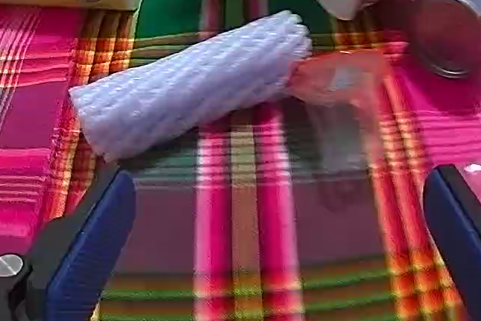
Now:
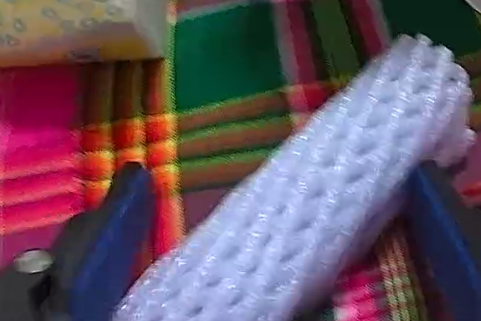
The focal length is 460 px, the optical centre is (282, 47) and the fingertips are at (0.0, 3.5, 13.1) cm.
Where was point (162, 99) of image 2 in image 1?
[128, 31]
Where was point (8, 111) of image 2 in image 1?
[34, 27]
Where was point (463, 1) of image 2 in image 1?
[319, 5]
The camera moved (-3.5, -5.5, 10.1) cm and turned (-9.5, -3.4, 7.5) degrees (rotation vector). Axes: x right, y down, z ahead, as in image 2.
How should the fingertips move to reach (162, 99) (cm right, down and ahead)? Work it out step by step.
In image 1: (128, 31)
Lens distortion: small
Without the rotation = (128, 31) rotated by (9.5, 3.4, -7.5) degrees = (150, -27)
Shift in y = -27 - 99 = -126 px
Pixels from centre = -27 - 47 = -74 px
Depth = (focal length · move down - pixels from centre · move ahead) / shift = (460 · (-5.5) - (-74) · 10.1) / (-126) = (-2530 - (-747.4)) / (-126) = -1782.6 / (-126) = 14.1 cm
Right of the camera = (x - centre x) · depth / focal length = (162 - 282) · 14.1 / 460 = -3.7 cm
Down from the camera = (y - centre y) · depth / focal length = (99 - 47) · 14.1 / 460 = 1.6 cm
Offset = (right, down, depth) - fingertips = (-3.7, 1.6, 14.1) - (0.0, 3.5, 13.1) = (-3.7, -1.9, 1.0) cm
Would closing now pinch that exact spot? no
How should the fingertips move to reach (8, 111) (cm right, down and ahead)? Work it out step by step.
In image 1: (34, 27)
Lens distortion: significant, but it mostly cancels in the depth
Without the rotation = (34, 27) rotated by (9.5, 3.4, -7.5) degrees = (59, -18)
Shift in y = -18 - 111 = -129 px
Pixels from centre = -18 - 47 = -65 px
Depth = (focal length · move down - pixels from centre · move ahead) / shift = (460 · (-5.5) - (-65) · 10.1) / (-129) = (-2530 - (-656.5)) / (-129) = -1873.5 / (-129) = 14.5 cm
Right of the camera ≈ -10.0 cm
Down from the camera ≈ 2.3 cm
Offset = (right, down, depth) - fingertips = (-10.0, 2.3, 14.5) - (0.0, 3.5, 13.1) = (-10.0, -1.2, 1.4) cm
Would closing now pinch that exact spot? no
